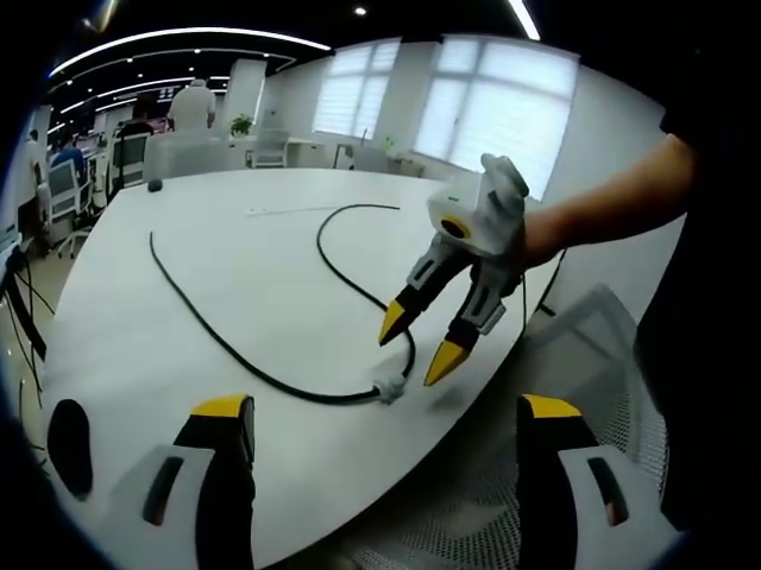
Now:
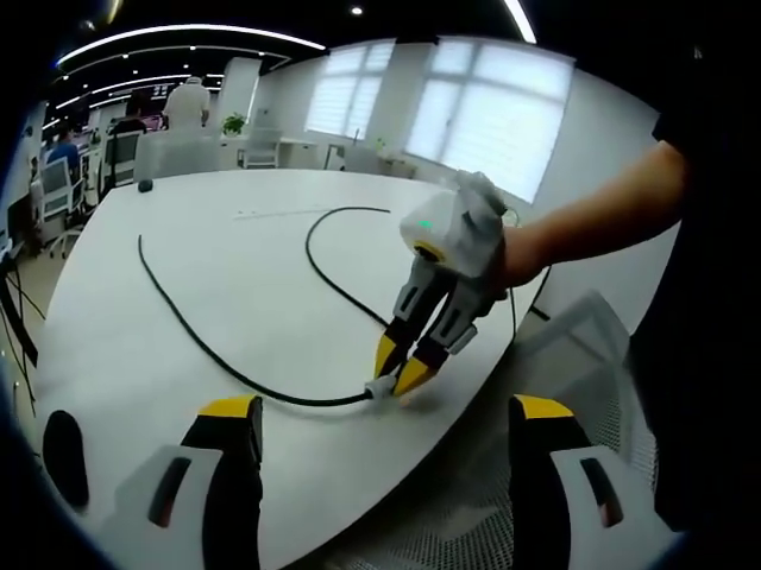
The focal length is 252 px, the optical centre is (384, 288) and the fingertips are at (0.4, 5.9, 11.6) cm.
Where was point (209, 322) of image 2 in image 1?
[224, 316]
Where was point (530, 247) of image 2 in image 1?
[549, 229]
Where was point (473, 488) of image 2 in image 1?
[481, 483]
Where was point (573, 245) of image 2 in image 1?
[588, 229]
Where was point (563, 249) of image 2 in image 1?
[578, 233]
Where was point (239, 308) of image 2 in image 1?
[252, 302]
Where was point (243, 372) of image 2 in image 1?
[254, 363]
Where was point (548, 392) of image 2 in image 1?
[556, 389]
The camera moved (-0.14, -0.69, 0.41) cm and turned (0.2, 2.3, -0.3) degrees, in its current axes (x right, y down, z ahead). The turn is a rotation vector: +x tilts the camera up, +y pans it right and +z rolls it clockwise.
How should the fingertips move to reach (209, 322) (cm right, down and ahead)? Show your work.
Same point in image 1: (224, 316)
Lens distortion: too large to triangulate
Depth ≈ 25.4 cm
Right of the camera ≈ -21.5 cm
Down from the camera ≈ 4.2 cm
From the fingertips = (right, down, depth) − fingertips = (-21.5, 4.2, 25.4) − (0.4, 5.9, 11.6) = (-21.9, -1.7, 13.8) cm
Between the fingers? no
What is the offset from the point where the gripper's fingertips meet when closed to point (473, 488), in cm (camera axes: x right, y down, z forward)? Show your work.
Same point in image 1: (481, 483)
Lens distortion: too large to triangulate
Depth ≈ 16.7 cm
Right of the camera ≈ 8.3 cm
Down from the camera ≈ 18.6 cm
From the fingertips = (right, down, depth) − fingertips = (8.3, 18.6, 16.7) − (0.4, 5.9, 11.6) = (7.9, 12.7, 5.1) cm
Between the fingers? no
